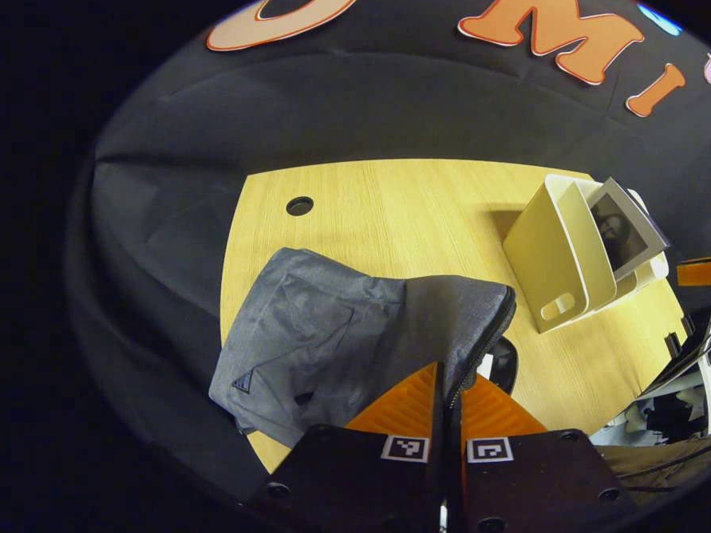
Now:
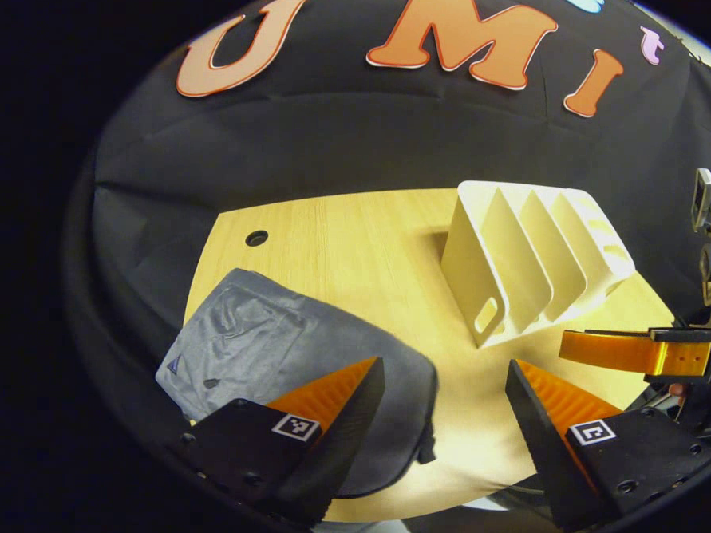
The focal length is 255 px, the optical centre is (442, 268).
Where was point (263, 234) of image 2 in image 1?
[307, 202]
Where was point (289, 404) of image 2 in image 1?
on the gripper
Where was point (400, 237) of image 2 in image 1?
[459, 212]
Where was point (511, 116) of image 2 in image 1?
[576, 106]
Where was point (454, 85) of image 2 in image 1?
[536, 69]
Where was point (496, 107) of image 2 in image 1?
[567, 95]
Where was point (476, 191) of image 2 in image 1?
[558, 184]
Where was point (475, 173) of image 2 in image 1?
[526, 152]
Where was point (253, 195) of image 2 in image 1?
[291, 156]
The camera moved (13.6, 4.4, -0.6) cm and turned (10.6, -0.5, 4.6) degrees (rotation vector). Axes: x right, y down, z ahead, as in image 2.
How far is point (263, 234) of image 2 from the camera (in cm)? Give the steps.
Same point in image 1: (307, 202)
Lens distortion: too large to triangulate
Depth ≈ 49.8 cm
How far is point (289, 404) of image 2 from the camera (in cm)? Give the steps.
Same point in image 1: it moves with the camera, so can't triangulate
Depth ≈ 8.1 cm
